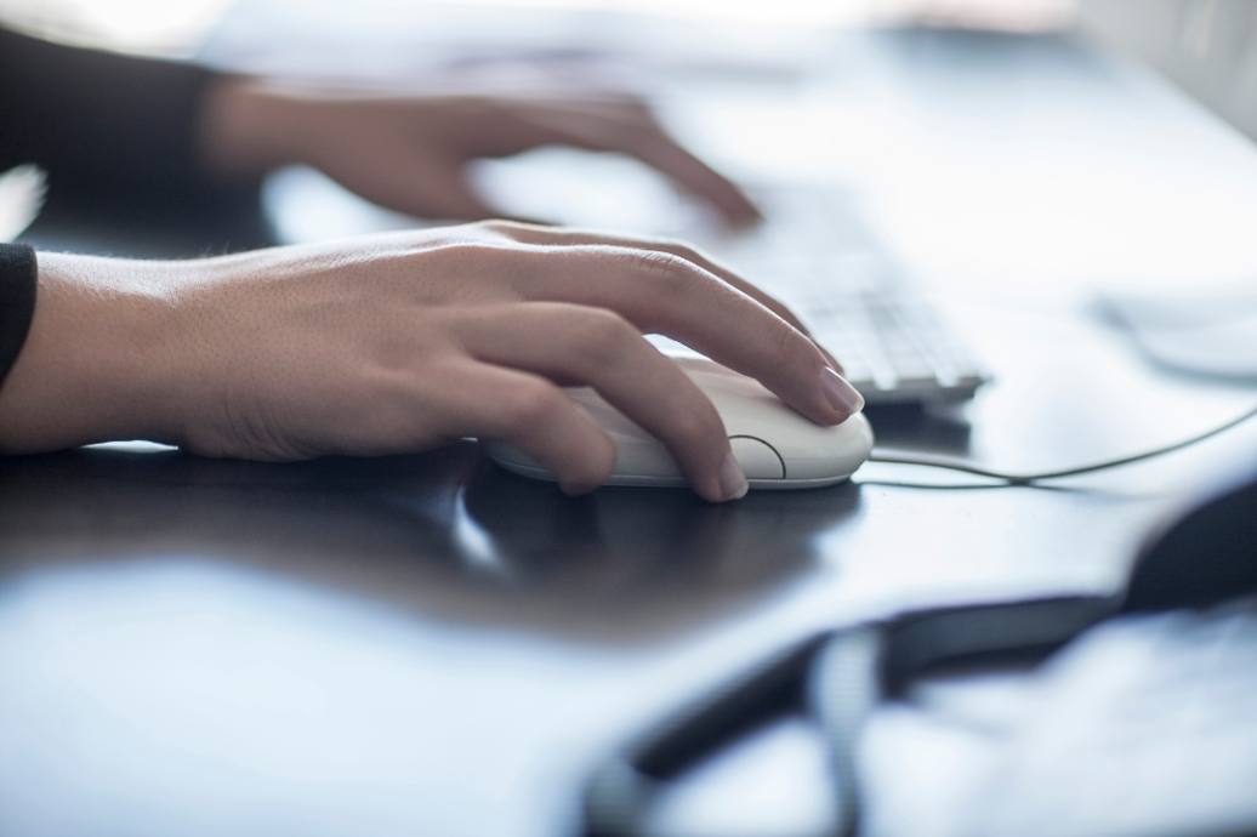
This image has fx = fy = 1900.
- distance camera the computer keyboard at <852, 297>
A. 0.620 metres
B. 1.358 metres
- A
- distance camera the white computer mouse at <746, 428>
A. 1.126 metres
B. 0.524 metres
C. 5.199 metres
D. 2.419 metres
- B
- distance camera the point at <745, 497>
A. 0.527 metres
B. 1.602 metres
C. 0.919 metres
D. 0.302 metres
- A
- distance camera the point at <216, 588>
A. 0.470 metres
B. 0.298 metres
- A
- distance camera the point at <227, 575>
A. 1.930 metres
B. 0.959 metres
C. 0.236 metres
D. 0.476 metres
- D
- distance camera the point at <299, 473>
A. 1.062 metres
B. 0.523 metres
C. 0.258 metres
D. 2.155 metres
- B
